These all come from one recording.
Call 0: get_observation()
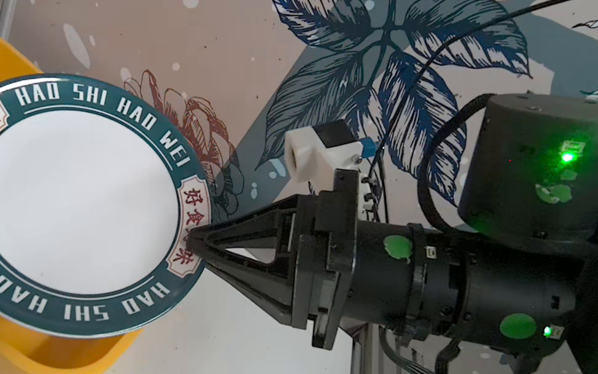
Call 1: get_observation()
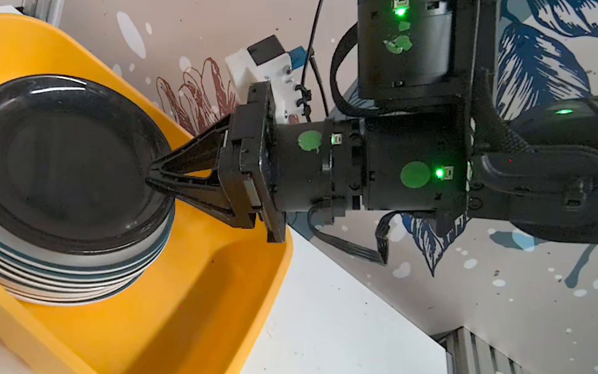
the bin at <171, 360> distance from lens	30.3 cm
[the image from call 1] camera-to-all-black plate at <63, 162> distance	28.6 cm
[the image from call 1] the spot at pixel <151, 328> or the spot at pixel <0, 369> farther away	the spot at pixel <151, 328>
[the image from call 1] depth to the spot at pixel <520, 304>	59.4 cm
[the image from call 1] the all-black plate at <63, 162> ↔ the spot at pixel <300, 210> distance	18.1 cm
